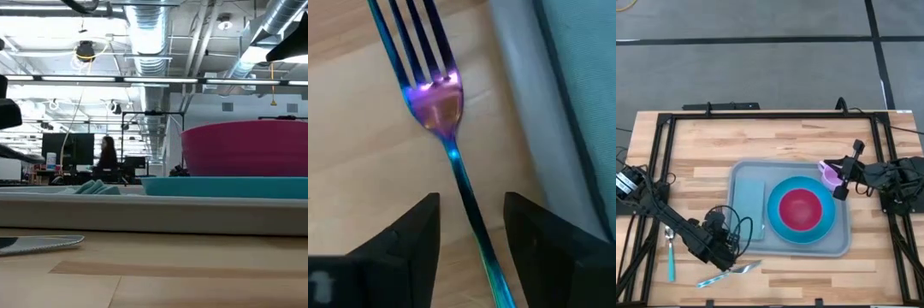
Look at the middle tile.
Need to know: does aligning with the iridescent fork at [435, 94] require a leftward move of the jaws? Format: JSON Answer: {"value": true}
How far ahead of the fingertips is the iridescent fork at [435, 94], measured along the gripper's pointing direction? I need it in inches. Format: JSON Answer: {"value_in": 0.5}
